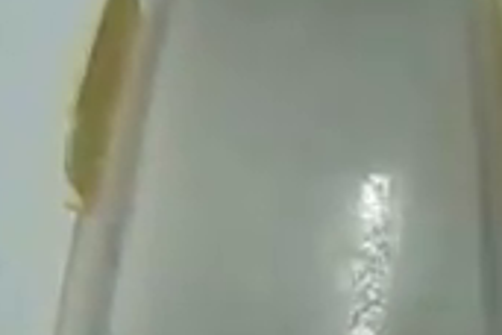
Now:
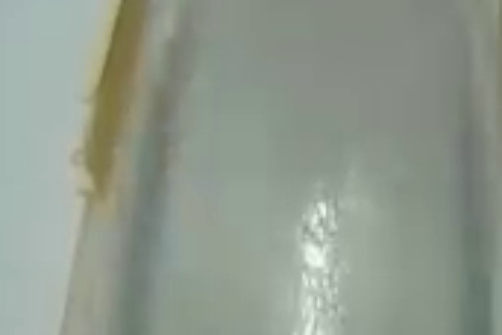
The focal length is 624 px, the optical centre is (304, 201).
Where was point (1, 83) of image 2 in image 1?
out of view
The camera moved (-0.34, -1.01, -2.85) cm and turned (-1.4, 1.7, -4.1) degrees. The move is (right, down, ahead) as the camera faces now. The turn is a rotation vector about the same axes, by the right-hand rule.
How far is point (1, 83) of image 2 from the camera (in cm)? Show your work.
In image 1: out of view, so can't triangulate
Depth ≈ 21.2 cm
